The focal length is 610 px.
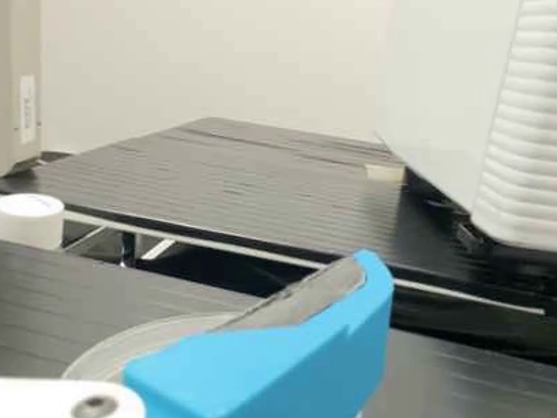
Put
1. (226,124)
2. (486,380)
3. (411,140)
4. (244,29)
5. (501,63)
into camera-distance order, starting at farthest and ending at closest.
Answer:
(244,29), (226,124), (411,140), (501,63), (486,380)

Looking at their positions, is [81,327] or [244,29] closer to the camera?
[81,327]

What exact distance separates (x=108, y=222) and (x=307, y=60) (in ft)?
2.441

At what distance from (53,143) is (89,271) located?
40.18 inches

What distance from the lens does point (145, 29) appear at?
1.147m

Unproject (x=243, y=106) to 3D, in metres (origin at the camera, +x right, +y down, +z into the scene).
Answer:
(-0.066, -0.190, 1.137)

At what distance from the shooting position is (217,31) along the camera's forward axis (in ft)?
3.664

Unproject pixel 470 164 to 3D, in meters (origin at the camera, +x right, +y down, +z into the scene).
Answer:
(0.114, -0.027, 0.361)

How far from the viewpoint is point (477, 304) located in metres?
0.382

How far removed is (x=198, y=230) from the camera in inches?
16.05

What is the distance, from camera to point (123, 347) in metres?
0.214

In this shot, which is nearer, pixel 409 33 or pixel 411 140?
pixel 411 140

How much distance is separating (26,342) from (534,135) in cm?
24.2

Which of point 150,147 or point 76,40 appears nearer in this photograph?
point 150,147

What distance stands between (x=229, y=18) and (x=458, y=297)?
0.849 m

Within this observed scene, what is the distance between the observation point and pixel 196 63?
1140 mm

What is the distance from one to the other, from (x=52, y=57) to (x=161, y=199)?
0.871 meters

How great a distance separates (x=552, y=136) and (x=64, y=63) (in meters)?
1.092

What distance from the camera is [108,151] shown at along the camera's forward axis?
606mm

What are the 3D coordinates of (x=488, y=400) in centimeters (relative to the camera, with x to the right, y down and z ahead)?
(8.1, 7.4, 24.0)

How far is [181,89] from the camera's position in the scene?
1157 millimetres

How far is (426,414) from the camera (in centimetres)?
22.6

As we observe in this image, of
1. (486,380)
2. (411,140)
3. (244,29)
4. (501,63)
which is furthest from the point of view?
(244,29)
